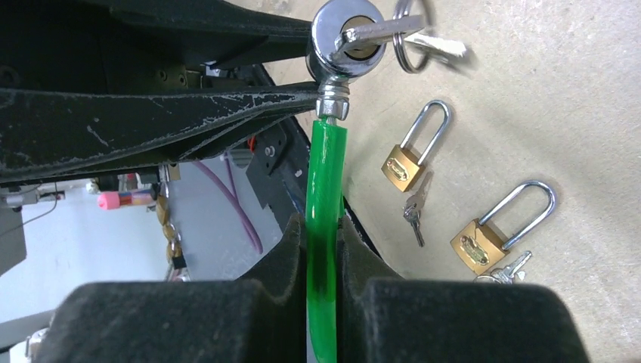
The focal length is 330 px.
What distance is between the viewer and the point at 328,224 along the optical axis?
4.56 inches

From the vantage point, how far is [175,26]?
11.1 centimetres

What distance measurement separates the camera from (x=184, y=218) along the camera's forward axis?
2.337 ft

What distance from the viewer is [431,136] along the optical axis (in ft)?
0.817

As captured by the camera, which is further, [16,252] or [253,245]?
[16,252]

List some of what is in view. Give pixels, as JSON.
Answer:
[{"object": "green cable", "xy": [326, 166]}]

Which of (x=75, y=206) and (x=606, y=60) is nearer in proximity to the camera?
(x=606, y=60)

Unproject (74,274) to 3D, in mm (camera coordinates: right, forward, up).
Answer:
(-1760, 2262, -608)

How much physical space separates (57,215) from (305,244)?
10.087 ft

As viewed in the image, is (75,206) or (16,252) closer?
(16,252)

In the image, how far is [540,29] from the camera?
0.616 feet

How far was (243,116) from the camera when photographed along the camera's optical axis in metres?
0.122

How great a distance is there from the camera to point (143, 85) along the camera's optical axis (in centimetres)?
13.3

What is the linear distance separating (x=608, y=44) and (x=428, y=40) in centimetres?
10.8

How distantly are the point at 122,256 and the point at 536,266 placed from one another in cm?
284.9

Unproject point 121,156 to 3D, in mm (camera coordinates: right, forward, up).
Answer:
(-62, 99, 9)

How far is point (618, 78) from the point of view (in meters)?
0.165

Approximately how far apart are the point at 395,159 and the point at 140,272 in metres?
2.709
